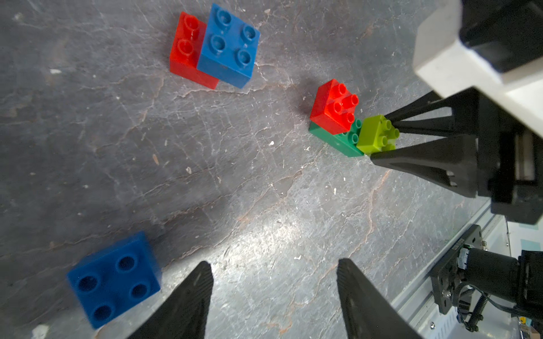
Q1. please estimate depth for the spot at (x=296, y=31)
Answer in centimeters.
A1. 18.8

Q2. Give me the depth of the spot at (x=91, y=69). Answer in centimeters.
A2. 11.3

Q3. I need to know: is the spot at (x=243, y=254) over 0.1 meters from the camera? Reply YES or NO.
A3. YES

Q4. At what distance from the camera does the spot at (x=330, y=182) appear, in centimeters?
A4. 20.2

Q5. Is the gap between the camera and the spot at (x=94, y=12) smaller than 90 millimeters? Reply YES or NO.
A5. NO

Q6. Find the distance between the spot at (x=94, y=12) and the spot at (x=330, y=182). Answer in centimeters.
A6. 21.7

